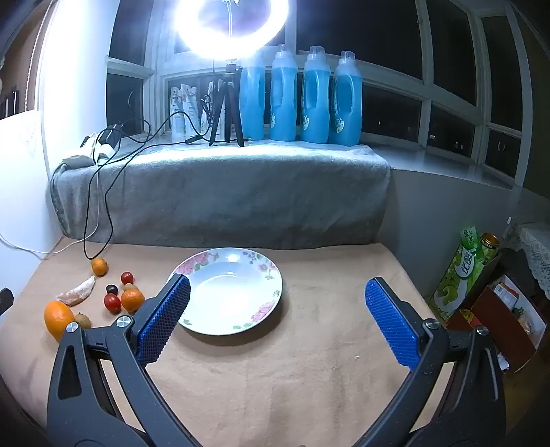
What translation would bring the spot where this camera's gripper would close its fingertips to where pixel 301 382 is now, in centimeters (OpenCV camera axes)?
(2.9, 15.0, 5.5)

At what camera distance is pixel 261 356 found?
218 mm

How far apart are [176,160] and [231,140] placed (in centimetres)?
22.6

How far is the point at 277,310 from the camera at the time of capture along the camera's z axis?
0.286m

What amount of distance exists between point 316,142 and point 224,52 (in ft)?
1.139

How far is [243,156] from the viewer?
342mm

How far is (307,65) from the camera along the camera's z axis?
1.628ft

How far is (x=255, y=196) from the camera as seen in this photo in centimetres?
37.0

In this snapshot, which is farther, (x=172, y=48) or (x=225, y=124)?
(x=172, y=48)

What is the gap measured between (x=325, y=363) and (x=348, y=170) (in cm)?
30.6

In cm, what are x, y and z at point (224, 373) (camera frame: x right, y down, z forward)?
(-5.9, 18.2, 19.4)

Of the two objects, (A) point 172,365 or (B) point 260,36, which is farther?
(B) point 260,36

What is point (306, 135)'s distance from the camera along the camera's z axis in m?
0.569

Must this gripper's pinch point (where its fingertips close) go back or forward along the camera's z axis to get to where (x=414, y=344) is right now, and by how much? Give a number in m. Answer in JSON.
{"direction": "back", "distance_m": 0.073}

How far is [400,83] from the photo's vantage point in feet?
2.858

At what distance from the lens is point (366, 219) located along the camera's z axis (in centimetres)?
38.8

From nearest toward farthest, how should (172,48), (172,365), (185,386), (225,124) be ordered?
(185,386) → (172,365) → (225,124) → (172,48)

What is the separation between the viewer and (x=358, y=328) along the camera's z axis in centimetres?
25.1

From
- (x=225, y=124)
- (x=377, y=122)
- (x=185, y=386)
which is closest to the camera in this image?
(x=185, y=386)

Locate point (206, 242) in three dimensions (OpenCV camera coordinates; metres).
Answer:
(-0.140, 0.051, 0.414)

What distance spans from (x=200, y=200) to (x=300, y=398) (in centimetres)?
34.4

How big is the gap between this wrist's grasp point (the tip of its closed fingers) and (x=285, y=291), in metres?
0.208

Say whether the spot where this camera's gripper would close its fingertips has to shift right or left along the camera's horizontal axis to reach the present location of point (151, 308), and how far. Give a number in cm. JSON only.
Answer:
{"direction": "left", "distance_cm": 5.4}

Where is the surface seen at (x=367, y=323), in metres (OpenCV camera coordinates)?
(0.131, 0.151, 0.255)

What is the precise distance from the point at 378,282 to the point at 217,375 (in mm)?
215

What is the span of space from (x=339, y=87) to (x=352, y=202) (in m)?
0.383

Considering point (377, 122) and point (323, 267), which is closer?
point (323, 267)
